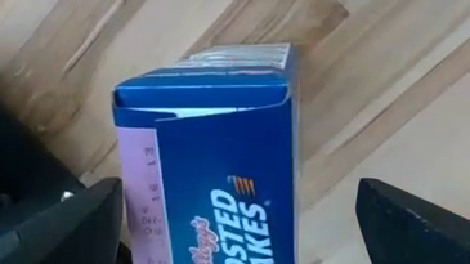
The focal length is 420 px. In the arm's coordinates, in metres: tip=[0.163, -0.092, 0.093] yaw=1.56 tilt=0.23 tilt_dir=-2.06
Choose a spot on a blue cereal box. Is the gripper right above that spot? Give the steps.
Blue cereal box: pixel (218, 211)
Going straight down, the gripper lands at: (245, 198)
Error right in the image: about -0.004 m
Error up in the image: about 0.003 m
Image right, in the arm's axes = (cos(yaw), sin(yaw)) = (cos(1.56), sin(1.56)) = (0.011, 1.000)
Image up, in the arm's axes = (-sin(yaw), cos(yaw)) = (-1.000, 0.011)
Move = error right * image right + error up * image up = -0.004 * (0.011, 1.000) + 0.003 * (-1.000, 0.011) = (-0.003, -0.004) m
New position = tip + move = (0.163, -0.092) + (-0.003, -0.004) = (0.160, -0.096) m
Distance to move = sqrt((-0.003)^2 + (-0.004)^2) = 0.005 m
Lined up (within 0.02 m)? 0.005 < 0.02, so yes
